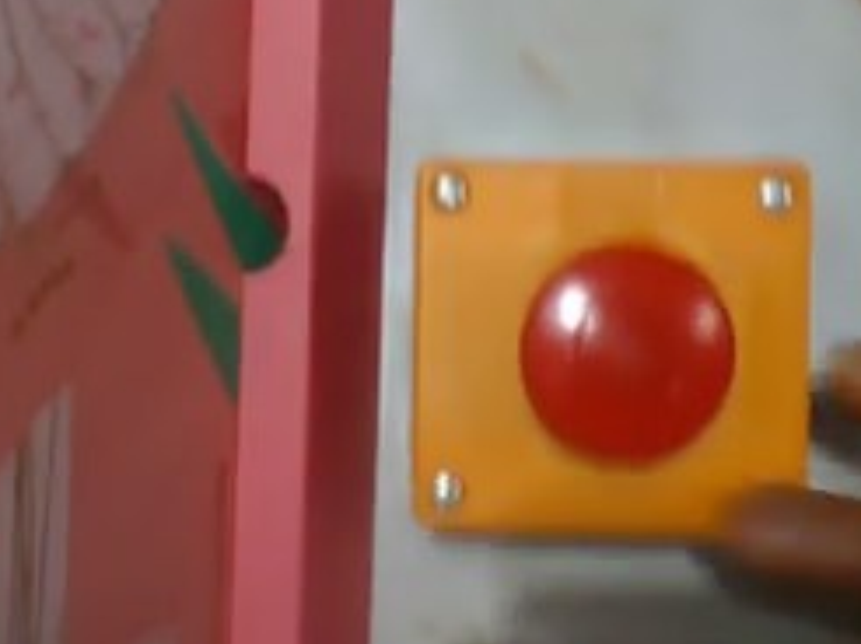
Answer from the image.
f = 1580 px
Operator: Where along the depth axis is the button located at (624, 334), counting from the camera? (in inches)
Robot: about 11.9 in
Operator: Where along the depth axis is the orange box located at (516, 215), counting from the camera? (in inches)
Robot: about 12.3 in
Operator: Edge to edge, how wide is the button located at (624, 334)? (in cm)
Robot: about 4.1 cm
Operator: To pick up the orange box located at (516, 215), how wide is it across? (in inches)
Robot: about 3.1 in
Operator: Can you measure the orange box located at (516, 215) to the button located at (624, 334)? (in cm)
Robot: about 3.2 cm
